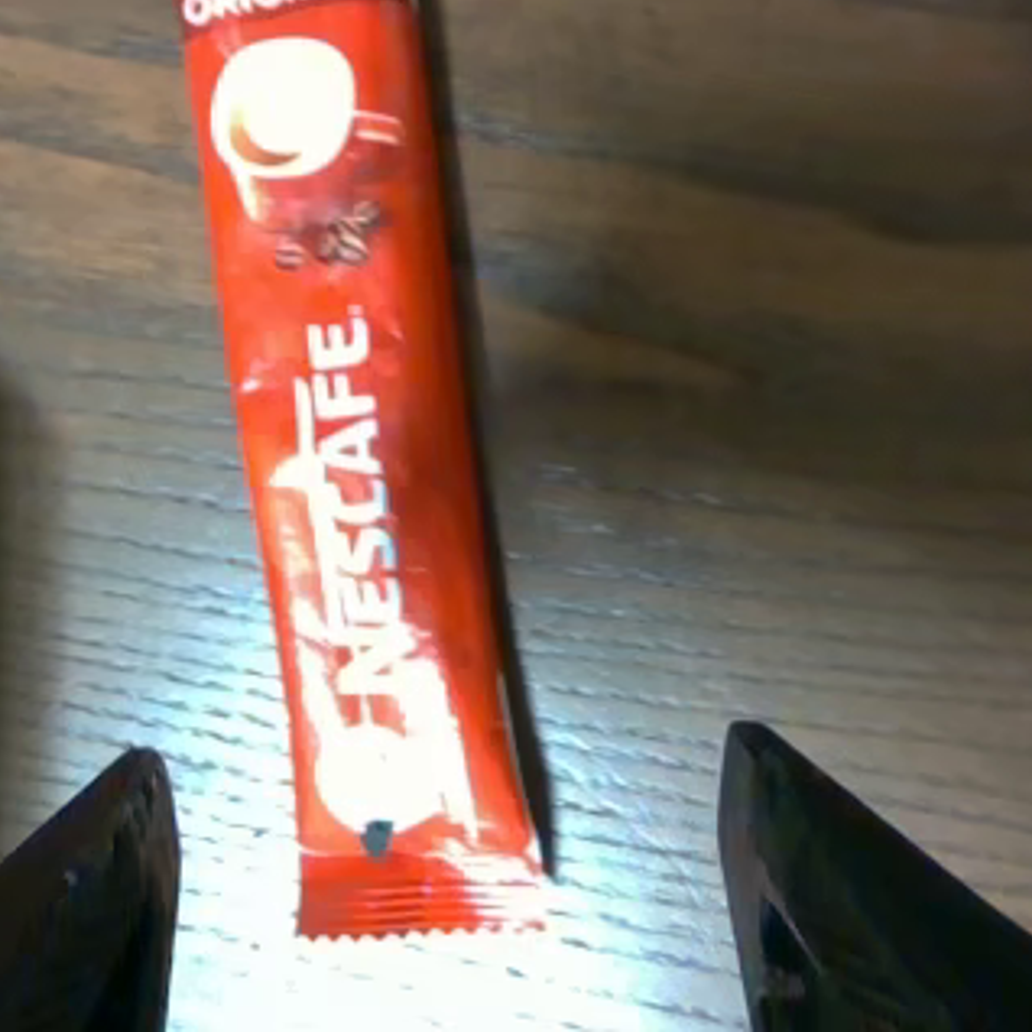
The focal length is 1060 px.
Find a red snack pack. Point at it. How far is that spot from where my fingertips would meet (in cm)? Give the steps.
Where the fingertips would meet: pixel (419, 829), depth ≈ 9.5 cm
Red snack pack: pixel (306, 56), depth ≈ 12.4 cm
Ahead = object depth - fingertip depth = 12.4 - 9.5 = 2.9 cm
Right of the fingertips ≈ -1.3 cm
Down from the fingertips ≈ -8.0 cm
Straight-line distance = √(ahead² + right² + down²) = √(2.9² + (-1.3)² + (-8.0)²) = 8.6 cm
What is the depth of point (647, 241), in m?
0.130
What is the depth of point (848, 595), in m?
0.130
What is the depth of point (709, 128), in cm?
12.8
